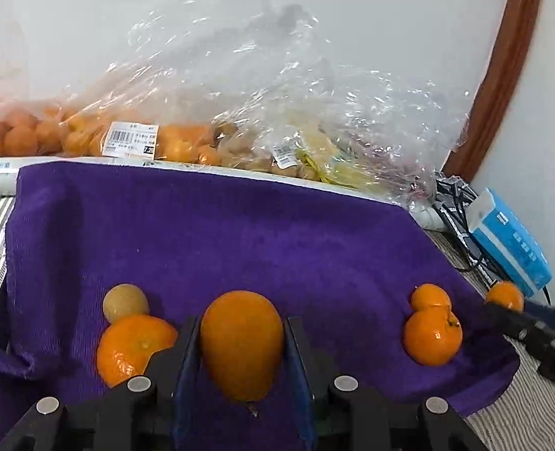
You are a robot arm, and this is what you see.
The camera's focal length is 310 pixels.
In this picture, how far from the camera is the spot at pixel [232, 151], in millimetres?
Roughly 305 mm.
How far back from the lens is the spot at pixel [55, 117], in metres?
Roughly 0.253 m.
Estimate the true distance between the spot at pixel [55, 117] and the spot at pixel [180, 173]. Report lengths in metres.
Roughly 0.181 m.
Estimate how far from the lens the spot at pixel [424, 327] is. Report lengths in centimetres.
Roughly 18.1 cm.
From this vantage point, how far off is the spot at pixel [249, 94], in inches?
Roughly 12.7 in.
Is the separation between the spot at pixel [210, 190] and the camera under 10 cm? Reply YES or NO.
NO.
